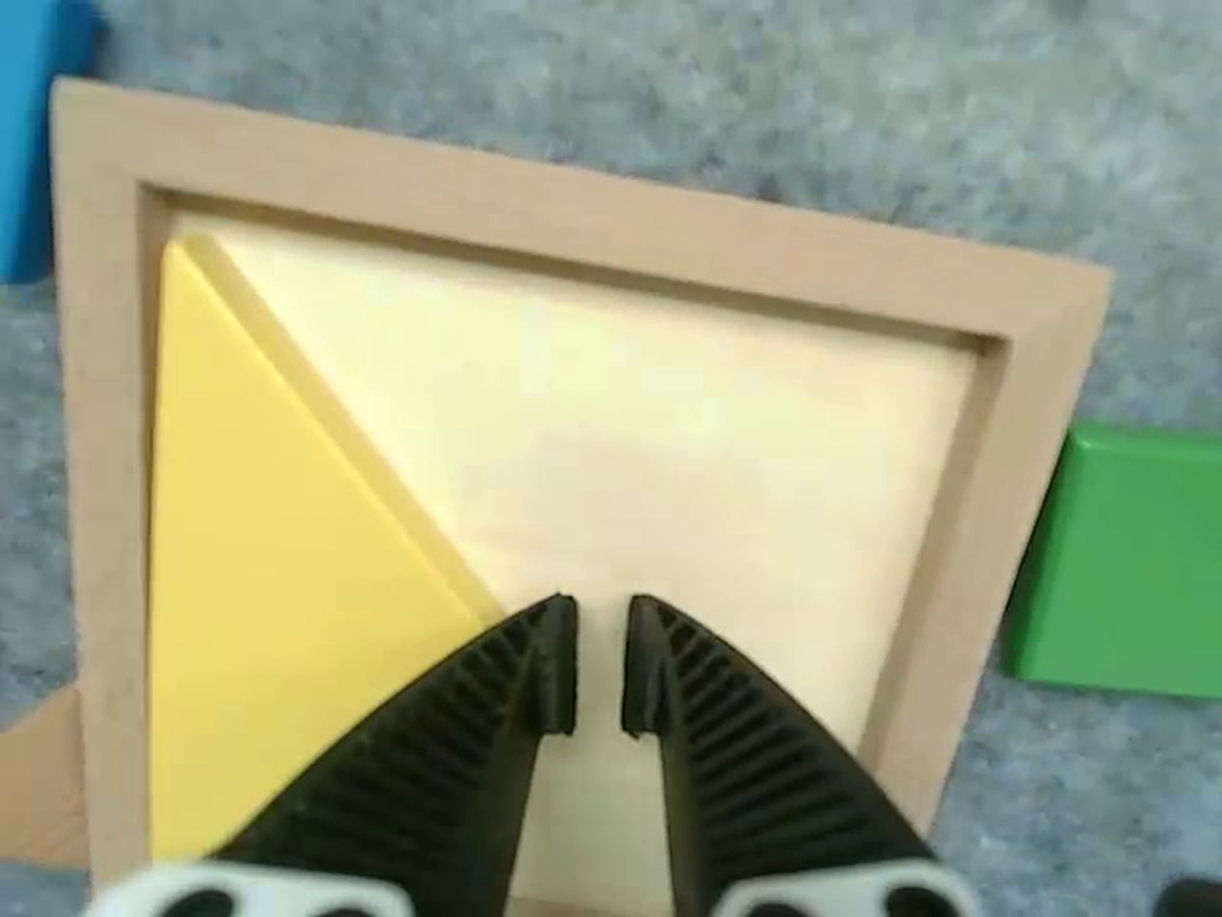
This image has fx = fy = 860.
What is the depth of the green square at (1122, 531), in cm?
11.4
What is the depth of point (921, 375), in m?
0.108
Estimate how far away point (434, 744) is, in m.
0.091
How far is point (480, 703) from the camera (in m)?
0.097
